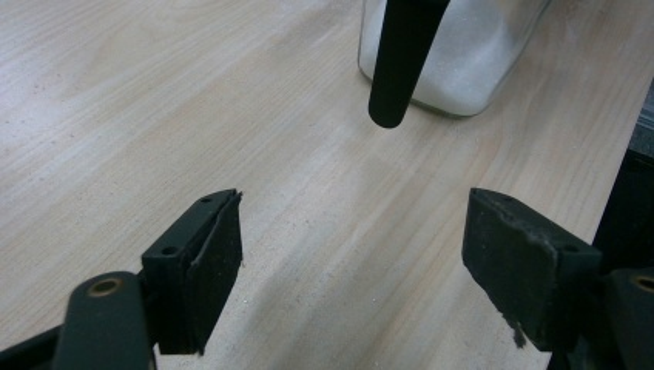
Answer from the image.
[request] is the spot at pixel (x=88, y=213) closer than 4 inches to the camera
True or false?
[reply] False.
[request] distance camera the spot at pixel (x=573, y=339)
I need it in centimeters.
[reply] Approx. 6.7 centimeters.
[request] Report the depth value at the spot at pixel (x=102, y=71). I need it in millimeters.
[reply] Approx. 183 millimeters.
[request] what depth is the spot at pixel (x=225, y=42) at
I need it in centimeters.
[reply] Approx. 19.7 centimeters.
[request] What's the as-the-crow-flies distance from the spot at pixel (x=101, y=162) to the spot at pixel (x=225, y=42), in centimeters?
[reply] Approx. 9.7 centimeters.
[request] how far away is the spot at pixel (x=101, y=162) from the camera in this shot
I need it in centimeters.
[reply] Approx. 15.3 centimeters.
